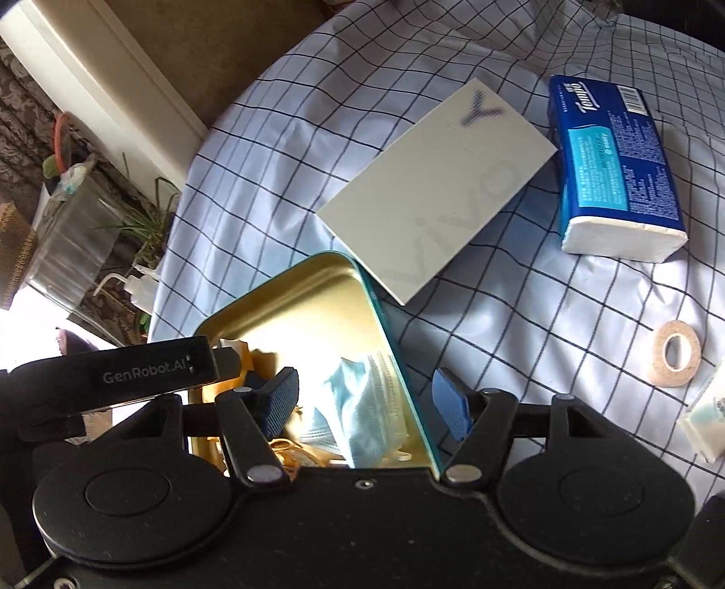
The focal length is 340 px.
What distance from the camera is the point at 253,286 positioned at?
34.5 cm

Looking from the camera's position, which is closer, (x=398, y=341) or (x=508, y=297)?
(x=508, y=297)

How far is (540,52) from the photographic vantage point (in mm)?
388

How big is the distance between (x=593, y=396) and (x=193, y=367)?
0.256 meters

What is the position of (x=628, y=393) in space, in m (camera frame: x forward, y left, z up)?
(0.192, -0.199, -0.073)

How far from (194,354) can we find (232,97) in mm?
431

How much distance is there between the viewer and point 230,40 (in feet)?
1.154

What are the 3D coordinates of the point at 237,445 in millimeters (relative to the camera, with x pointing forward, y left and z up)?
(65, 28, -32)

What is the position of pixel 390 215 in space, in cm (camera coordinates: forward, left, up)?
(23.4, -1.7, 5.8)

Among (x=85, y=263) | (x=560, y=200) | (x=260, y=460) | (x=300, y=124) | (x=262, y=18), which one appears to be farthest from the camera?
(x=85, y=263)

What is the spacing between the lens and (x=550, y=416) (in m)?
0.075

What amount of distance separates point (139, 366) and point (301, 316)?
0.217 meters

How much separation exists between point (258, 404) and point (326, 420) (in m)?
0.158

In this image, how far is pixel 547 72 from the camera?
352 millimetres

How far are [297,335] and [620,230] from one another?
0.923 ft

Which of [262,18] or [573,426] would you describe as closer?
[573,426]

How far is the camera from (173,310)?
0.371 metres

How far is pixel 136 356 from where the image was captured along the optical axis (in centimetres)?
9.8

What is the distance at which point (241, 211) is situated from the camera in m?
0.335

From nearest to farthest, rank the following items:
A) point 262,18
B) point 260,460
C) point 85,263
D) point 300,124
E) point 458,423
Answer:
point 260,460 → point 458,423 → point 300,124 → point 262,18 → point 85,263

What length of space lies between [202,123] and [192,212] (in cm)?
12.5

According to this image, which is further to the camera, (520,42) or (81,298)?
(81,298)

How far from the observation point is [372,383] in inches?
8.85
